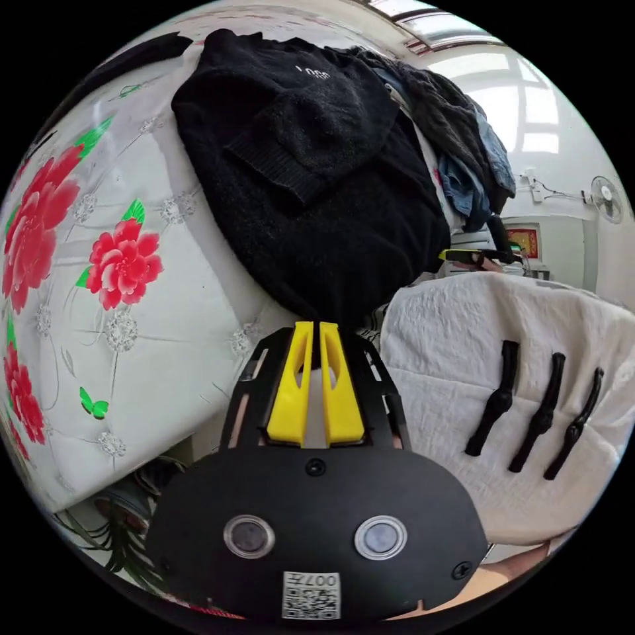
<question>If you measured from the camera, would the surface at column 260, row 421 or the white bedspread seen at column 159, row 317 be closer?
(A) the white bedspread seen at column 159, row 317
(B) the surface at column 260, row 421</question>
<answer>B</answer>
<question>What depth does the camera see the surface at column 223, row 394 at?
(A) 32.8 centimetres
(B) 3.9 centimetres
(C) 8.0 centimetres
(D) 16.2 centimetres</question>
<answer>D</answer>
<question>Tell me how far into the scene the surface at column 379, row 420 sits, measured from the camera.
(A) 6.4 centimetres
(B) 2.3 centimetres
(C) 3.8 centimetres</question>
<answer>A</answer>
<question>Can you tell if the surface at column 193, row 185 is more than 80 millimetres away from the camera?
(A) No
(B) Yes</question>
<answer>B</answer>
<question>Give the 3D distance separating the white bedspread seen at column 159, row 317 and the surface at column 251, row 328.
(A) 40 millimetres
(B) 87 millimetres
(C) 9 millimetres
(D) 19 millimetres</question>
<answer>B</answer>
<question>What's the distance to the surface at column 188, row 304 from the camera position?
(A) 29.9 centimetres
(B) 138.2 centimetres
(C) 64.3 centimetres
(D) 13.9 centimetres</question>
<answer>D</answer>
